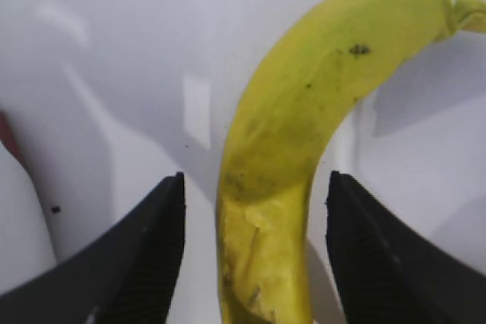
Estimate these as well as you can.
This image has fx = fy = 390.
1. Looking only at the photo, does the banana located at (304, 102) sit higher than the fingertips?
Yes.
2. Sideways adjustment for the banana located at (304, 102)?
Something like 1.4 centimetres right.
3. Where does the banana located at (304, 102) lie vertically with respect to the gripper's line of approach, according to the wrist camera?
Approximately 3.3 centimetres up.
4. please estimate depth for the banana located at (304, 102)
About 10.8 centimetres.
